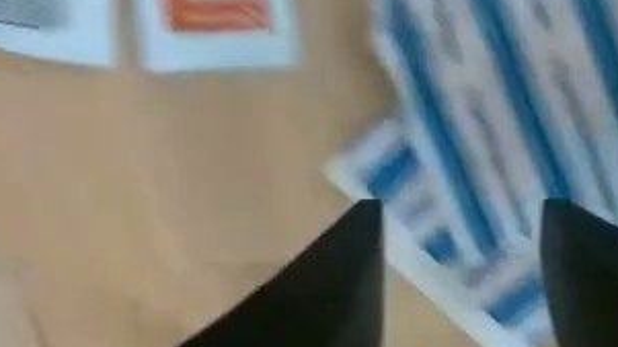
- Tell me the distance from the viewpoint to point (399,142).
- about 12.5 centimetres
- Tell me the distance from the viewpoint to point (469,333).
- about 13.7 centimetres
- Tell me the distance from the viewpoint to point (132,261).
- about 16.5 centimetres
